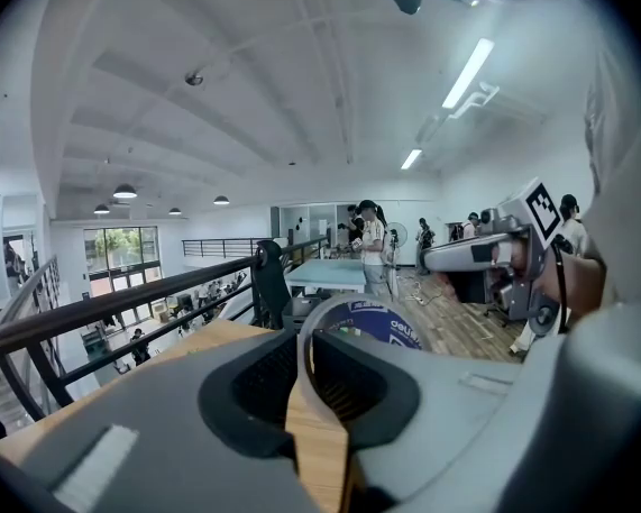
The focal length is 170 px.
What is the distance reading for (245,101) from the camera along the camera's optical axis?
2.254m

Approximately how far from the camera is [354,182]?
5229mm

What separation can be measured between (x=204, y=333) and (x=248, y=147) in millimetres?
4932

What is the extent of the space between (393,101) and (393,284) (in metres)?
3.080

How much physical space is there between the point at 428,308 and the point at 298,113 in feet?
14.416

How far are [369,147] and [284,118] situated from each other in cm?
243.2

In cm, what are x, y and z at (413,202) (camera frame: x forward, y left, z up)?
(501.5, -304.1, 172.0)

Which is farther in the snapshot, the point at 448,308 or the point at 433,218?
the point at 433,218

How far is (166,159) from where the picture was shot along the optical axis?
10.952 feet

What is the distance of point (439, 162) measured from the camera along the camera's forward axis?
4132 mm

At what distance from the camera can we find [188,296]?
22.179 ft

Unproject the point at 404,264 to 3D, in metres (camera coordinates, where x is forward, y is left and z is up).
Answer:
(5.360, -2.797, -0.272)

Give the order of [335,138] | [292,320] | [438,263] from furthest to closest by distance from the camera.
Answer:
[335,138]
[292,320]
[438,263]

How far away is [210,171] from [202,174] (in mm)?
472

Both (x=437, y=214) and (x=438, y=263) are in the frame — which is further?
(x=437, y=214)

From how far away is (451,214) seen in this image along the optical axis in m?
4.381

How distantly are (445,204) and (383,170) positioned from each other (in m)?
2.280

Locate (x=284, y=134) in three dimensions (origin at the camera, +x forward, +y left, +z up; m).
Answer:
(3.579, 0.855, 3.060)

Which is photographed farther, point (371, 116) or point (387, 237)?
point (371, 116)

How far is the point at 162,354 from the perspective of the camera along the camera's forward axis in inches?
18.58

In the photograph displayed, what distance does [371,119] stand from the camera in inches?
111.21

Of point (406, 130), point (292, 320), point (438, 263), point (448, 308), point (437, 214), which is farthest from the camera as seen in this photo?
point (437, 214)

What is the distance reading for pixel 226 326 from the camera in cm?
76.7
